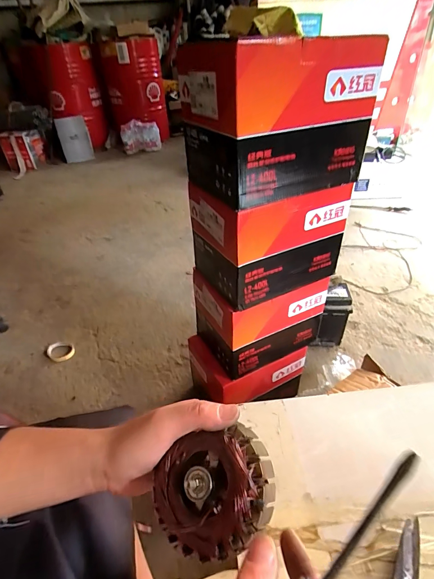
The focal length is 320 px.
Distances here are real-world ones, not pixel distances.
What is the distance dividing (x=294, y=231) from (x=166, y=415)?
16.53 inches

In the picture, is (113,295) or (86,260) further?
(86,260)

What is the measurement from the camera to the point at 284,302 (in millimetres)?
655

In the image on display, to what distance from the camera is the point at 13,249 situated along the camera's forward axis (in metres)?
1.764

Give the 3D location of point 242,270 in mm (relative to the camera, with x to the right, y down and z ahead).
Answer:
(43, -32, 551)

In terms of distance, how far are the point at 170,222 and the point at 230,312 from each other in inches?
53.24

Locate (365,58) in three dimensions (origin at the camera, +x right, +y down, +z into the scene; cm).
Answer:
(19.7, -30.6, 42.7)

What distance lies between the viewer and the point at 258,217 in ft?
1.682

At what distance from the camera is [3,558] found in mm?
272

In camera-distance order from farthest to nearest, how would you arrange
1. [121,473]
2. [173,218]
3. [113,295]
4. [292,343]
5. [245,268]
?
[173,218], [113,295], [292,343], [245,268], [121,473]

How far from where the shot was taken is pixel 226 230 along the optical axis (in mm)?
528

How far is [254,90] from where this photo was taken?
383mm

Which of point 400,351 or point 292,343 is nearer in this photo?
point 292,343

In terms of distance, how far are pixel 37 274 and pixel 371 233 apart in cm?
161.1

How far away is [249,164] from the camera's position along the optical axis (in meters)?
0.437

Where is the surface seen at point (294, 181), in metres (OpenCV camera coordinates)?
(0.119, -0.167, 0.497)

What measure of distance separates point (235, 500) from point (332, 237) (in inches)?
20.39

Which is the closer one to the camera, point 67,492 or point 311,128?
point 67,492

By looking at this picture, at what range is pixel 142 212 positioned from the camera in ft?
6.453

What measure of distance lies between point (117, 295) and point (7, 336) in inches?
16.65

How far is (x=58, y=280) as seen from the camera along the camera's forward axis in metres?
1.459

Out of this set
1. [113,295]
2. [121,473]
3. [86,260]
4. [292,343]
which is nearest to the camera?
[121,473]

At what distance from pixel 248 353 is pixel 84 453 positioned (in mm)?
475
